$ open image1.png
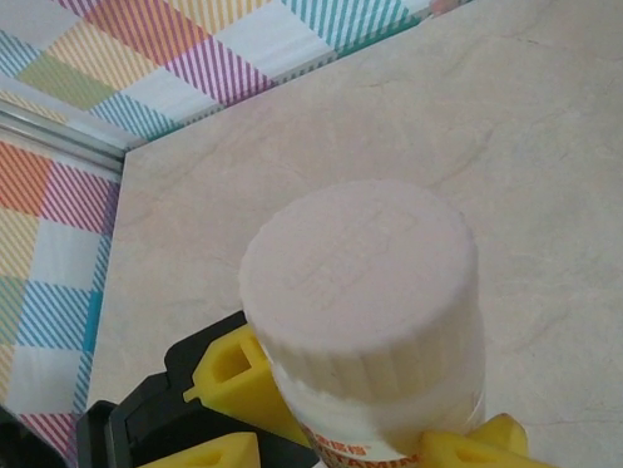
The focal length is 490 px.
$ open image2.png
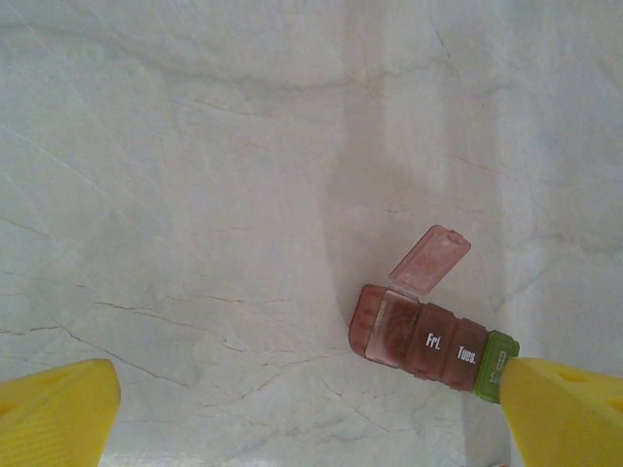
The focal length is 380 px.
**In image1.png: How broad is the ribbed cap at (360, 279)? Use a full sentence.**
A grasp on the ribbed cap at (360, 279) requires a jaw opening of about 0.038 m.

